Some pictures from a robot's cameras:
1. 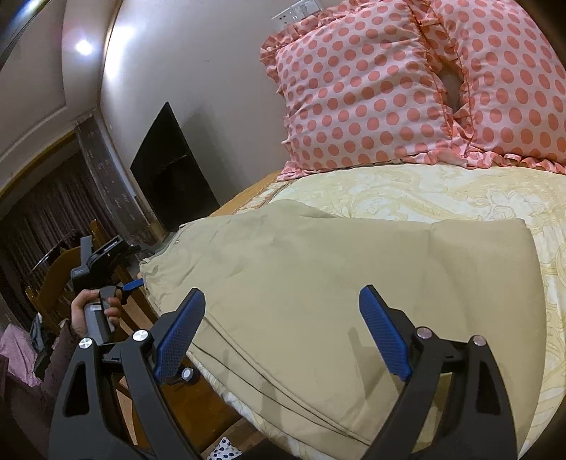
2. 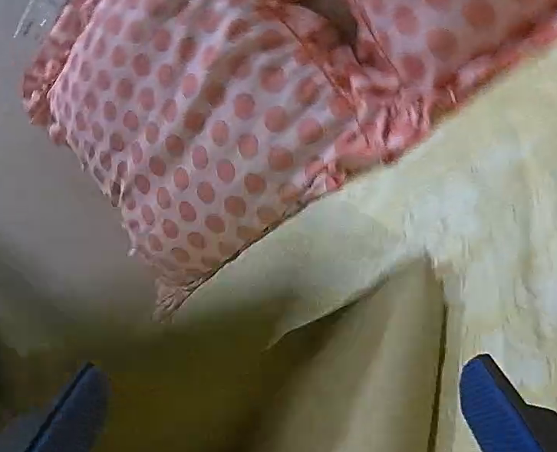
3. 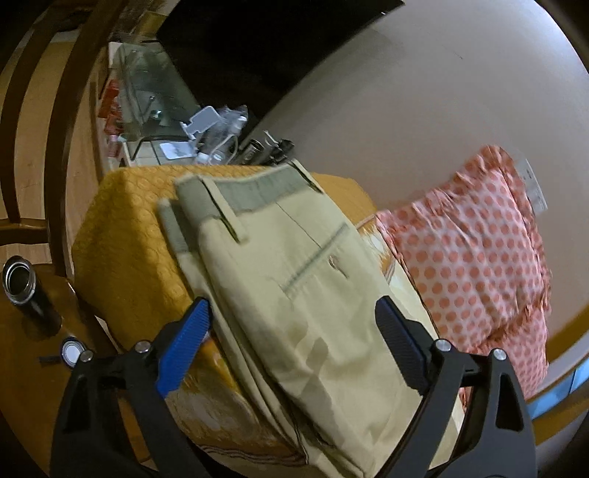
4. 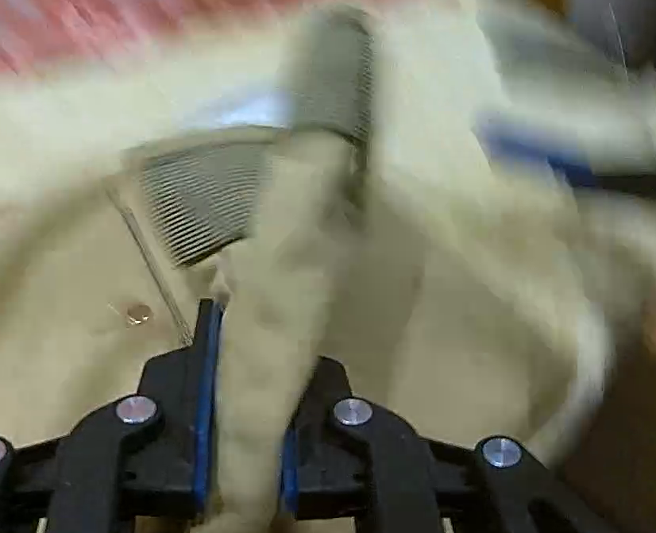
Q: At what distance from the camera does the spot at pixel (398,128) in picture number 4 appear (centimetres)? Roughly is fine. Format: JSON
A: {"estimate_cm": 31}
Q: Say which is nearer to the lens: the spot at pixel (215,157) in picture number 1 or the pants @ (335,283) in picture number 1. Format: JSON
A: {"estimate": "pants @ (335,283) in picture number 1"}
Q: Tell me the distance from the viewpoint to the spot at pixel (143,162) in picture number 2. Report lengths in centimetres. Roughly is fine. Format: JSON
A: {"estimate_cm": 61}
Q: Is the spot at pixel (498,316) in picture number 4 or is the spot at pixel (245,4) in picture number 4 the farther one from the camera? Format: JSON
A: {"estimate": "spot at pixel (245,4) in picture number 4"}
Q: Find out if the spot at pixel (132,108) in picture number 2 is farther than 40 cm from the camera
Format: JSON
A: {"estimate": true}
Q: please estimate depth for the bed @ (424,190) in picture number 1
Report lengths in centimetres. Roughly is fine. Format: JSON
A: {"estimate_cm": 26}
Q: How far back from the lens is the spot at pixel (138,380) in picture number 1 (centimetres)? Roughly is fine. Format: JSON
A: {"estimate_cm": 4}
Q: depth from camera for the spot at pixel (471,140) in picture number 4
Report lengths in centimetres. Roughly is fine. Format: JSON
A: {"estimate_cm": 30}
